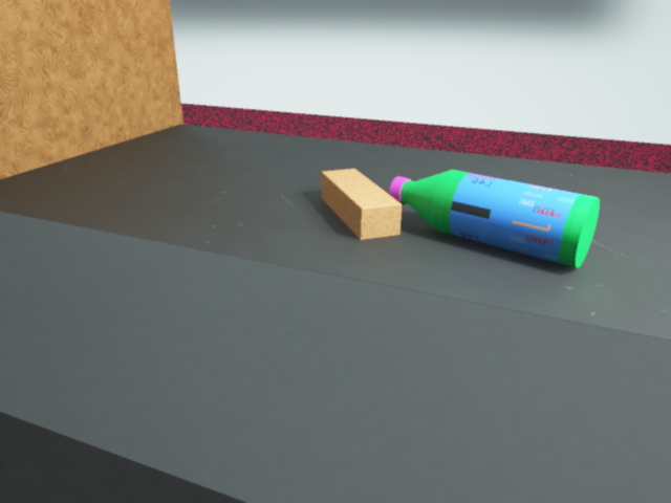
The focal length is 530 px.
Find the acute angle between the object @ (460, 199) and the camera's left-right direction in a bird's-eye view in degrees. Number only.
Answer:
37
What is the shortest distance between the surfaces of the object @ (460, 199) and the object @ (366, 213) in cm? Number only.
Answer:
0.5
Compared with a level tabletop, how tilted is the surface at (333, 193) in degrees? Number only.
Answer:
90
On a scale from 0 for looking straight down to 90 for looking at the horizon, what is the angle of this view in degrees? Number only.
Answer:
65
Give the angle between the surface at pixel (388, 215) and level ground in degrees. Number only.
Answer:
90
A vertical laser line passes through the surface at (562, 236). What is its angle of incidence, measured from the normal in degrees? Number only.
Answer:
82
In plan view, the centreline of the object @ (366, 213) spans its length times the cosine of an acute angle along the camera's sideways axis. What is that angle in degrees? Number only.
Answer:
71
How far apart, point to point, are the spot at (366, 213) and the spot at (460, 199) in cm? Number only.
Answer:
9.6
